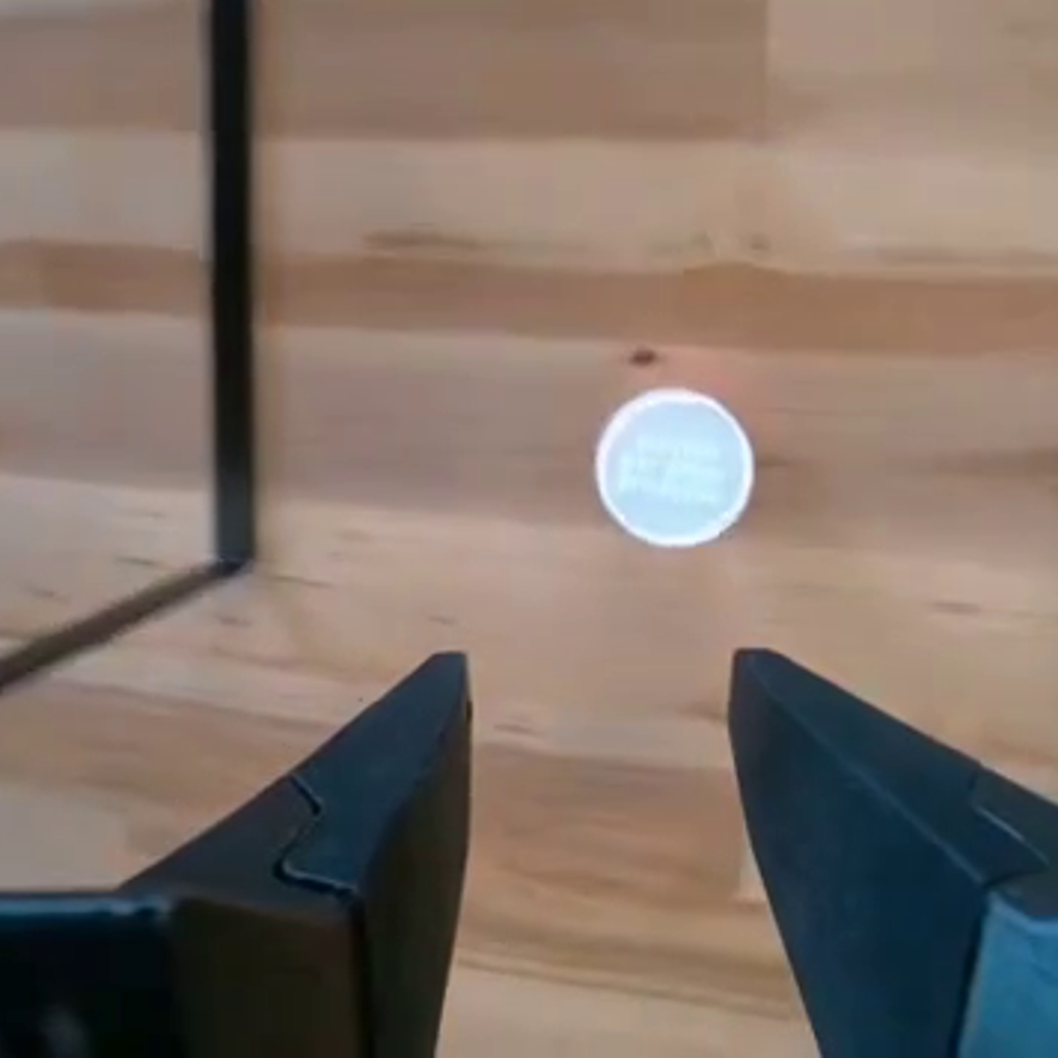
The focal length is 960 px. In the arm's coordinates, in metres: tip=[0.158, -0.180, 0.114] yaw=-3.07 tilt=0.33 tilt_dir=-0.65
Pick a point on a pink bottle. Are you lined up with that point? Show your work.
Pink bottle: at (676, 468)
Going straight down, the gripper lands at: (699, 528)
Offset right in the picture ≈ 0.000 m
Offset up in the picture ≈ 0.020 m
Picture right, in the arm's axes = (cos(yaw), sin(yaw)) = (cos(-3.07), sin(-3.07)) = (-0.997, -0.072)
Picture up, in the arm's axes = (-sin(yaw), cos(yaw)) = (0.072, -0.997)
Move = offset right × picture right + offset up × picture up = 0.000 × (-0.997, -0.072) + 0.020 × (0.072, -0.997) = (0.001, -0.020) m
Target = tip + move = (0.158, -0.180) + (0.001, -0.020) = (0.159, -0.200) m
Length of the move = √(0.001² + (-0.020)²) = 0.02002 m
Lined up (within 0.02 m)? 0.02002 ≥ 0.02, so no
